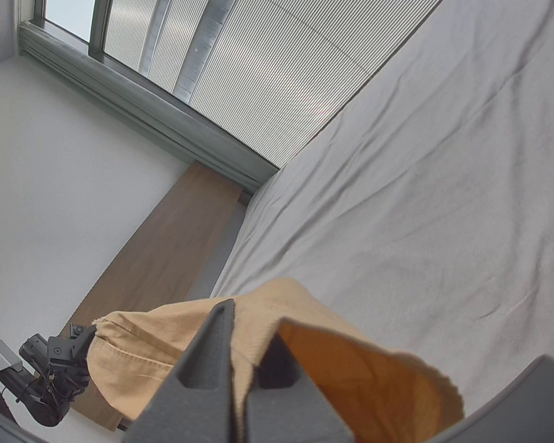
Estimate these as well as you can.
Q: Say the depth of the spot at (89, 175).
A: 0.983 m
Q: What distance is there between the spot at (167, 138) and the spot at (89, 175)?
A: 0.555 m
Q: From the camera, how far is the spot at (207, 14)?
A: 0.823 m
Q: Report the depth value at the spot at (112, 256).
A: 0.922 m
